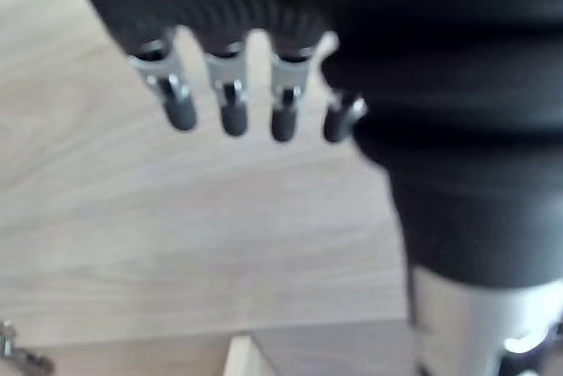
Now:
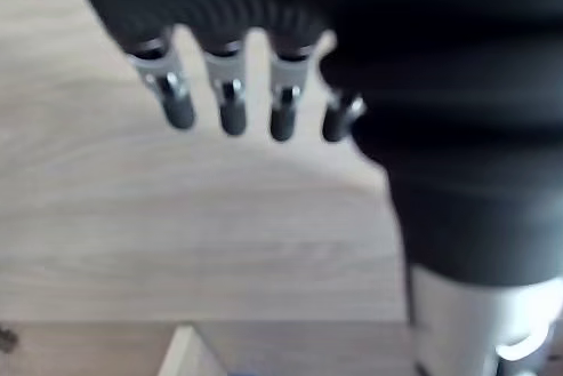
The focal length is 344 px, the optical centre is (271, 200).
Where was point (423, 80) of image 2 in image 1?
on the gripper
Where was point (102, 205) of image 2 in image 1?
[144, 195]
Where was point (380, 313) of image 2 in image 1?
hidden
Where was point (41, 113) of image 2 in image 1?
[71, 89]
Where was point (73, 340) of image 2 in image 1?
[115, 362]
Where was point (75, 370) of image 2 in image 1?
out of view
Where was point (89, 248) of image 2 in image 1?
[131, 250]
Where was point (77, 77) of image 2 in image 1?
hidden
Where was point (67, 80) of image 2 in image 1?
[100, 41]
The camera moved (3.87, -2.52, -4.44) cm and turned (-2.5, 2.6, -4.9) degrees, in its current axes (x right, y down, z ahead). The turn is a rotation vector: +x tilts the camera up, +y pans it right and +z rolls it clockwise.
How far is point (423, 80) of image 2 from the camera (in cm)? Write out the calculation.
Same point in image 1: it moves with the camera, so can't triangulate
Depth ≈ 4.5 cm
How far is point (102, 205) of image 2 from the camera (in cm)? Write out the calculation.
Same point in image 1: (144, 195)
Lens distortion: small
Without the rotation = (144, 195) rotated by (2.5, -2.6, 4.9) degrees = (127, 168)
Shift in y = 168 − 205 = -37 px
Pixels from centre = 168 − 200 = -32 px
Depth = (focal length × move down − pixels from centre × move ahead) ÷ shift = (344 × (-2.52) − (-32) × (-4.44)) ÷ (-37) = (-866.88 − 142.08) ÷ (-37) = -1008.96 ÷ (-37) = 27.3 cm
